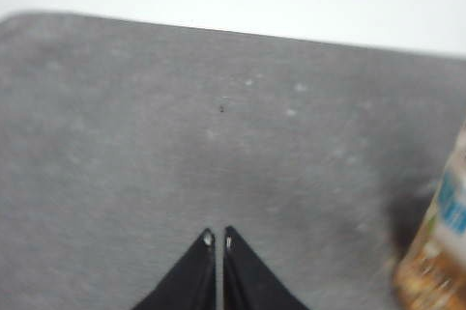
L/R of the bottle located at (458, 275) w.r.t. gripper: Right
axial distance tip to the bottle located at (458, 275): 91 mm
